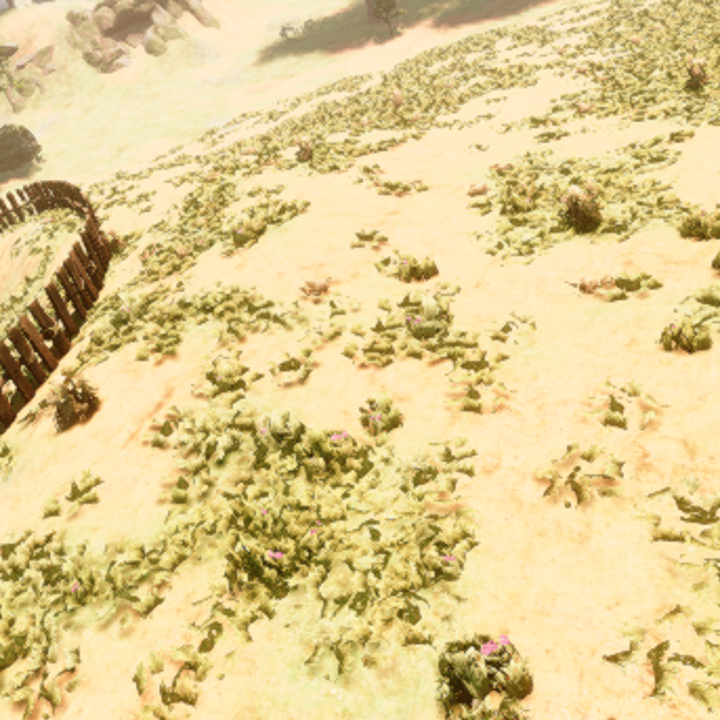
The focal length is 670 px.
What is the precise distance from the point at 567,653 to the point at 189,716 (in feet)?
10.5

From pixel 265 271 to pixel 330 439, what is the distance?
4.56 metres

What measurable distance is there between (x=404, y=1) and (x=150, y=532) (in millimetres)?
50432

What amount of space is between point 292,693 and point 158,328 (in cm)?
678

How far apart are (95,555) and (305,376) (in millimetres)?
3684

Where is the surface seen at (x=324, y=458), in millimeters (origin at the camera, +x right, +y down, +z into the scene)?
(-495, 1161, 8480)

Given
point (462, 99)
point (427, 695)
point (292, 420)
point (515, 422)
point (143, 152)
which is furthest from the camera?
point (143, 152)

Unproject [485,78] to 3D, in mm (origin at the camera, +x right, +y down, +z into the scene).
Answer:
(4689, -10795, 25491)

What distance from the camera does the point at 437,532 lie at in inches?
279

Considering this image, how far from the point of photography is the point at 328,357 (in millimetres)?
10257

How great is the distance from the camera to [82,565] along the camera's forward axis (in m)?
7.73

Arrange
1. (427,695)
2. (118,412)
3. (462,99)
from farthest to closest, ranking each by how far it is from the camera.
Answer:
(462,99) → (118,412) → (427,695)

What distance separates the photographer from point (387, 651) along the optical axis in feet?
20.5

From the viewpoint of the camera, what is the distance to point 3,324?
1931 centimetres

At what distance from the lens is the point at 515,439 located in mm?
8038

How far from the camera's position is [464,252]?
41.0 ft

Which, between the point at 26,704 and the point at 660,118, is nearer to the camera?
the point at 26,704

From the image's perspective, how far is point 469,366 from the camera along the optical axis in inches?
369

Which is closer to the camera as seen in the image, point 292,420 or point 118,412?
point 292,420

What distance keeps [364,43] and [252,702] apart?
44.9 meters

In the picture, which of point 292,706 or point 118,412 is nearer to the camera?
point 292,706

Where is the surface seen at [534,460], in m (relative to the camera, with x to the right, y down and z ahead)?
(1.76, 1.00, 7.70)

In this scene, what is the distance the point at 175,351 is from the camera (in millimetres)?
10613
